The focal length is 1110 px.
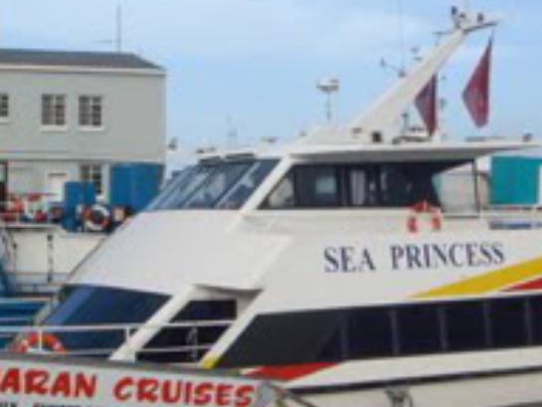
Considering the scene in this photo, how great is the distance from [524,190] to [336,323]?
449 inches

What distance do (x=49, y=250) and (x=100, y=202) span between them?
4832 millimetres

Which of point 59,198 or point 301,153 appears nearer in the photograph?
point 301,153

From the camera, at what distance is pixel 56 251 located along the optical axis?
81.4 ft

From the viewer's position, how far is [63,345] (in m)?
10.9

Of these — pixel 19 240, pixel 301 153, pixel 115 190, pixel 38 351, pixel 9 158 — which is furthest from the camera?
pixel 9 158

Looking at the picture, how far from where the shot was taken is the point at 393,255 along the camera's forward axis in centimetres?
1157

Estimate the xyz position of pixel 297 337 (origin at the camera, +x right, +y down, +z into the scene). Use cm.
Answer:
(26, 132, 1090)

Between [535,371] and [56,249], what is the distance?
14.8 meters

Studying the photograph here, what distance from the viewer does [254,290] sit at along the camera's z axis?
35.3ft

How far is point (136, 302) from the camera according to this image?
1110 cm

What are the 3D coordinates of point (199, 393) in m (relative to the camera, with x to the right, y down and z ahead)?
(-0.53, 1.42, 8.32)

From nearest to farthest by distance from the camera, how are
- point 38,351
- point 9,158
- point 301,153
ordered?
1. point 38,351
2. point 301,153
3. point 9,158

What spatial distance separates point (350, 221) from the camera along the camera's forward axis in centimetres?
1194

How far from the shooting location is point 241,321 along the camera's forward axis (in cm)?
1068

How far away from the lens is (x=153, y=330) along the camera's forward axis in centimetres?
1049

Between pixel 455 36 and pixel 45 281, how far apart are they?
44.8ft

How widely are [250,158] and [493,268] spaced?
2918 millimetres

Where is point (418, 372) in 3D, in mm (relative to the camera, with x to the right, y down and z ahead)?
(1529, 1759, 11447)

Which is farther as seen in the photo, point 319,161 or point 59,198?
point 59,198

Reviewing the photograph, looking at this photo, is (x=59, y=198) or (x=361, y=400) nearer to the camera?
(x=361, y=400)

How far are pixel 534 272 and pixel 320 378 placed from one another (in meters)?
2.98

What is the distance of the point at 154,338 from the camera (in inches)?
414
